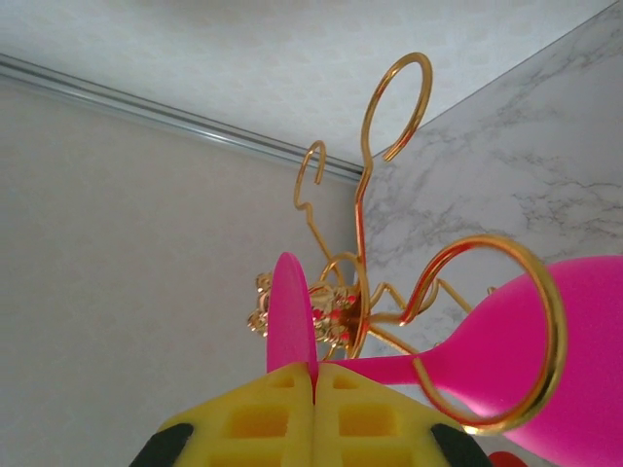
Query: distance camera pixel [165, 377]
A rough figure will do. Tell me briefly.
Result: The estimated depth of pixel [165, 377] from the camera is 71 cm.
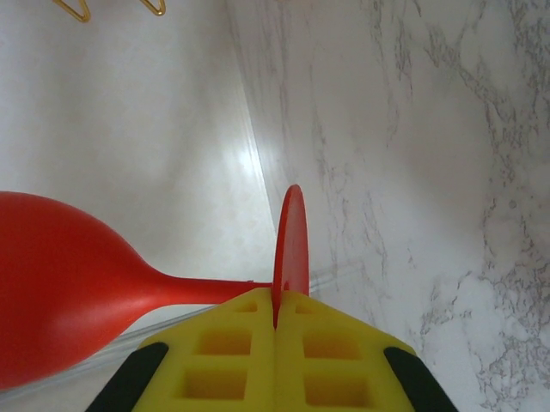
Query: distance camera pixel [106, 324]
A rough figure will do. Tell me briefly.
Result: The estimated depth of pixel [106, 324] from the camera is 12 cm.
